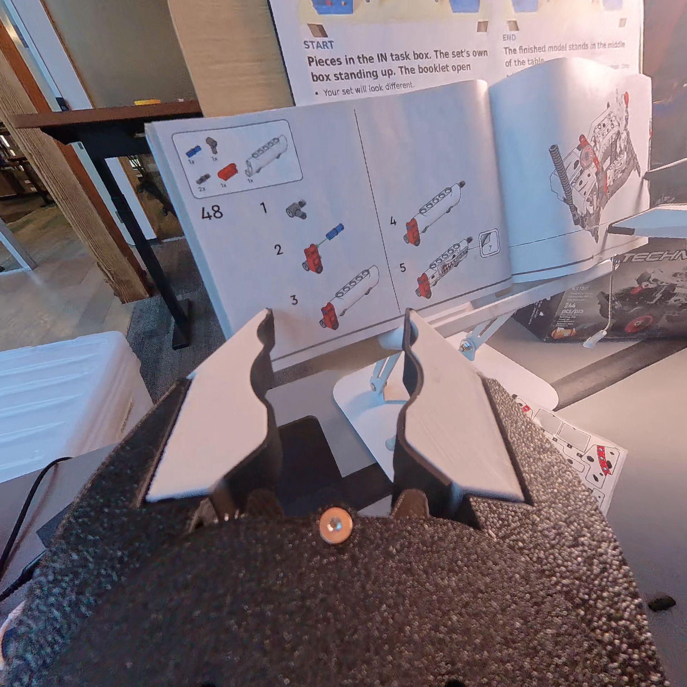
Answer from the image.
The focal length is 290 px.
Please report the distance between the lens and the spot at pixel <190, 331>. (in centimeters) 172.6 cm
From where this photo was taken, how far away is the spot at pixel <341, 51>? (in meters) 0.149 m
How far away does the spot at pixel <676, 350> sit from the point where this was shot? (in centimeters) 37.1 cm
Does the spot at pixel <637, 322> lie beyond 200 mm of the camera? Yes
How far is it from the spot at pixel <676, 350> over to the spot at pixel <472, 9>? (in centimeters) 45.5 cm
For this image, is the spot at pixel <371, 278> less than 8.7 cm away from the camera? No
